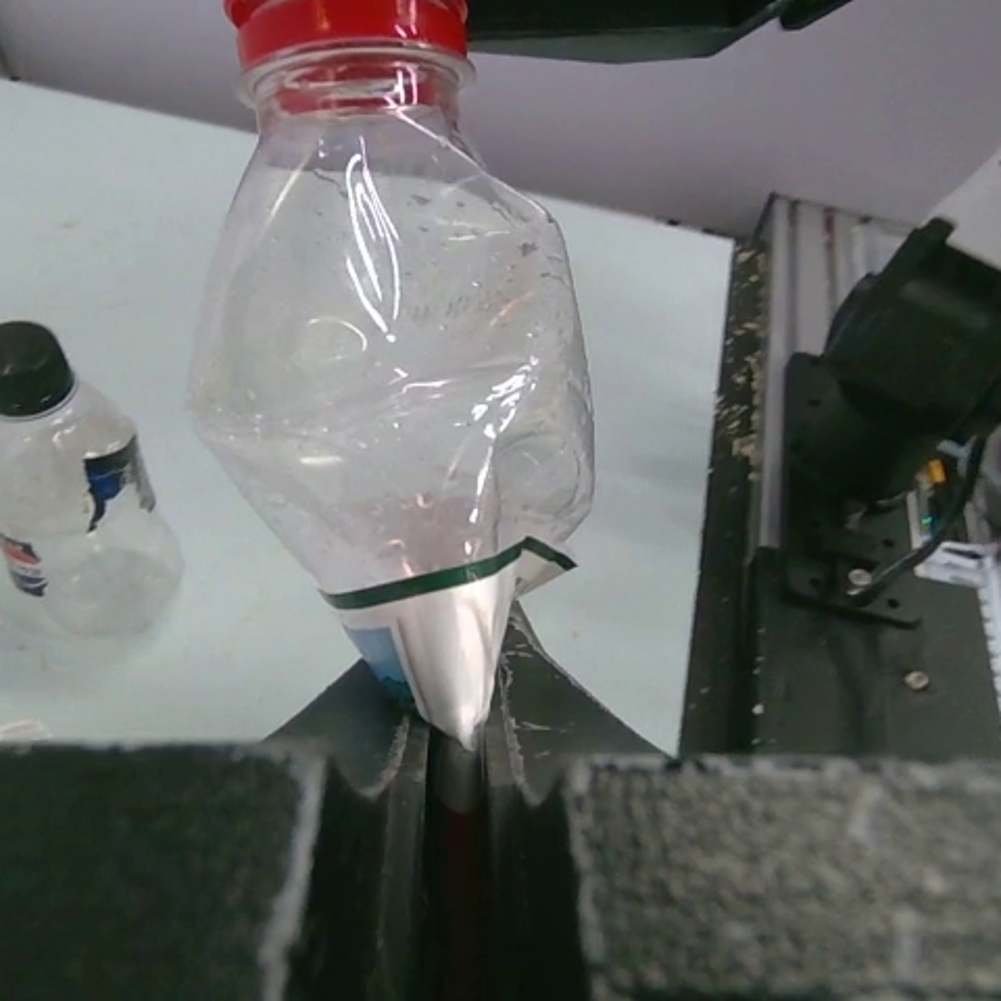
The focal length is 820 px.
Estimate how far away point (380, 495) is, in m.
0.088
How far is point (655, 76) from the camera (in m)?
0.619
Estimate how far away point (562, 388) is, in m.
0.100
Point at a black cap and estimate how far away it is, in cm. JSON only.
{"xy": [17, 365], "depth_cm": 26.4}
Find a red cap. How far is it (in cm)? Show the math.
Pixel: (259, 40)
Endpoints: (238, 34), (466, 34)
Apparent size = 466 - 238 = 228 px
Real size ~ 2.9 cm
Distance = focal length * real size / apparent size = 820 * 2.9 / 228 = 10.4 cm
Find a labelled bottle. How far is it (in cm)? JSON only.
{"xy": [86, 547], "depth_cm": 31.0}
